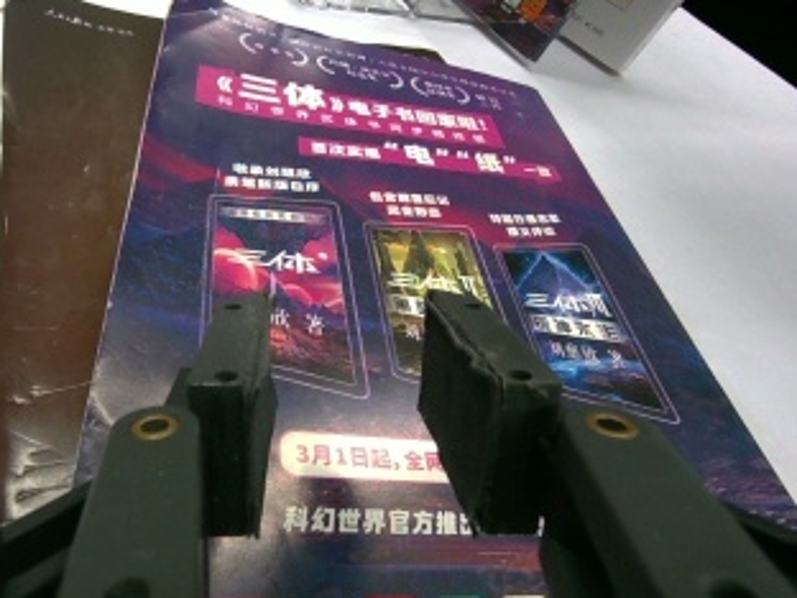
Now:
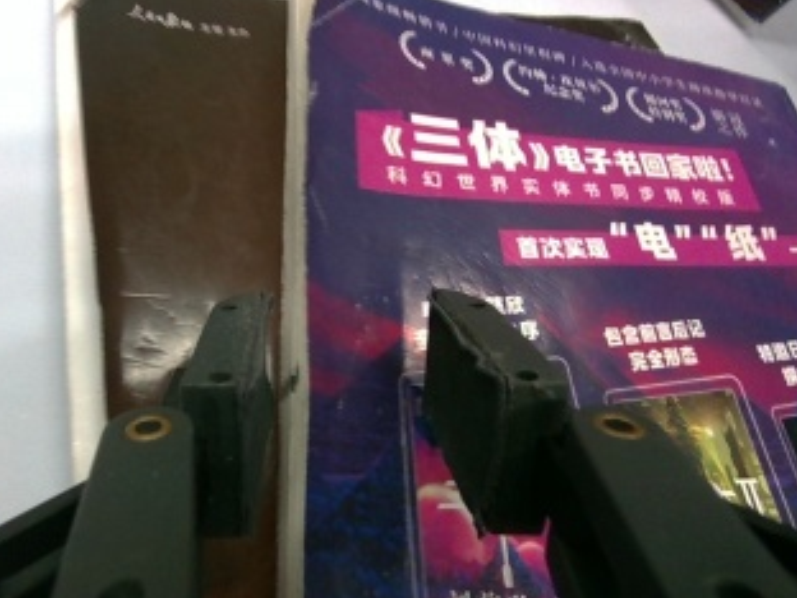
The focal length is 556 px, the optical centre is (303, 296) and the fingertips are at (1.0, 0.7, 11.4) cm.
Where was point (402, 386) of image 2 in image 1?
[211, 200]
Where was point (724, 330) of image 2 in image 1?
[464, 203]
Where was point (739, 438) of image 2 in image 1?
[465, 256]
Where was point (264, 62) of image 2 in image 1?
[142, 50]
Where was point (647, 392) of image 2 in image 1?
[397, 226]
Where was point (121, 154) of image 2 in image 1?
[29, 83]
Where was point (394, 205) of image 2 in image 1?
[220, 115]
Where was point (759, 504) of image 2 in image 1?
[475, 290]
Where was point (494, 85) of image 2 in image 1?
[308, 67]
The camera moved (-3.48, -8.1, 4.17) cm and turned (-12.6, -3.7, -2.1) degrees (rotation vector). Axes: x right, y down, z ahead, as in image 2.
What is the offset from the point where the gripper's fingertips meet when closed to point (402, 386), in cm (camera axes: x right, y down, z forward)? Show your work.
Match in image 1: (211, 200)
Lens distortion: small
Corrected for the turn = (211, 200) rotated by (12.6, 3.7, 2.1) degrees = (249, 65)
Disparity in y = 65 − 386 = -321 px
Pixels from centre = 65 − 296 = -231 px
Depth = (focal length × move down − pixels from centre × move ahead) / disparity = (556 × (-8.1) − (-231) × 4.17) / (-321) = (-4503.6 − (-963.27)) / (-321) = -3540.33 / (-321) = 11.0 cm
Right of the camera = (x − centre x) × depth / focal length = (402 − 303) × 11.0 / 556 = 2.0 cm
Down from the camera = (y − centre y) × depth / focal length = (386 − 296) × 11.0 / 556 = 1.8 cm
From the fingertips = (right, down, depth) − fingertips = (2.0, 1.8, 11.0) − (1.0, 0.7, 11.4) = (1.0, 1.1, -0.4) cm
Between the fingers? yes
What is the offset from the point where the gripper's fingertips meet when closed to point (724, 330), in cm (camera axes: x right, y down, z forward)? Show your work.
Match in image 1: (464, 203)
Lens distortion: small
Corrected for the turn = (464, 203) rotated by (12.6, 3.7, 2.1) degrees = (522, 74)
Disparity in y = 74 − 330 = -256 px
Pixels from centre = 74 − 296 = -222 px
Depth = (focal length × move down − pixels from centre × move ahead) / disparity = (556 × (-8.1) − (-222) × 4.17) / (-256) = (-4503.6 − (-925.74)) / (-256) = -3577.86 / (-256) = 14.0 cm
Right of the camera = (x − centre x) × depth / focal length = (724 − 303) × 14.0 / 556 = 10.6 cm
Down from the camera = (y − centre y) × depth / focal length = (330 − 296) × 14.0 / 556 = 0.9 cm
From the fingertips = (right, down, depth) − fingertips = (10.6, 0.9, 14.0) − (1.0, 0.7, 11.4) = (9.6, 0.2, 2.6) cm
Between the fingers? no
